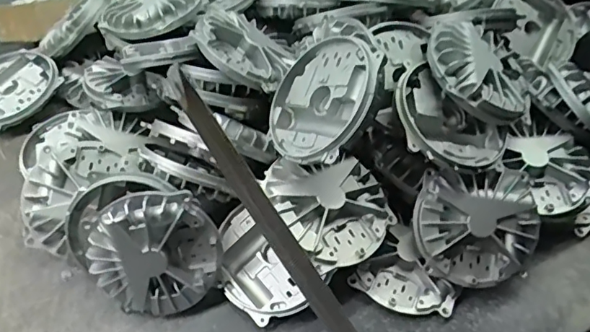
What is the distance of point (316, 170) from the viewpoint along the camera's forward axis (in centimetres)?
43.3

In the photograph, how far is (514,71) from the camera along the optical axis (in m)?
0.498

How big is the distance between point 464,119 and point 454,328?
0.183 meters

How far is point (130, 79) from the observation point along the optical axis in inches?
22.54

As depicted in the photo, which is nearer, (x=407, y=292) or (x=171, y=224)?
(x=171, y=224)

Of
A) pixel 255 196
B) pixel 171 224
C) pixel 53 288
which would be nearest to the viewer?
pixel 255 196

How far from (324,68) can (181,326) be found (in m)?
0.252

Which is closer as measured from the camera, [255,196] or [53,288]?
[255,196]

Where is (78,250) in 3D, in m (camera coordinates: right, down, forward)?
(-0.184, 0.072, 0.441)

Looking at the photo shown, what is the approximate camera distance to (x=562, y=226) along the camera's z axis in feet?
1.665

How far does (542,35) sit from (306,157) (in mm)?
380

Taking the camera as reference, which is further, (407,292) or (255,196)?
(407,292)

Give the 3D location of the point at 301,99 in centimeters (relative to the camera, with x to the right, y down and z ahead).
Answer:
(0.6, -5.6, 43.5)

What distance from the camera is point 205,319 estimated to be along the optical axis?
45.1cm

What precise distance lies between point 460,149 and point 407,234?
0.309ft

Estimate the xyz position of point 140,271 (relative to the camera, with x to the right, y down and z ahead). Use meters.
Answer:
(-0.126, 0.086, 0.422)

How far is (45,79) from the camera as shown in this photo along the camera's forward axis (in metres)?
0.590

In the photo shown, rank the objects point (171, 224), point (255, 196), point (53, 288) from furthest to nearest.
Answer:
1. point (53, 288)
2. point (171, 224)
3. point (255, 196)

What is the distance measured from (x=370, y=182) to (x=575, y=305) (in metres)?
0.221

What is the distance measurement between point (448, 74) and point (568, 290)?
0.767 feet

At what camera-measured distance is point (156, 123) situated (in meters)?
0.489

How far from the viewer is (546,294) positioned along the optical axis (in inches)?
18.73

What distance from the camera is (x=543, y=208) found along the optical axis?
47.0cm
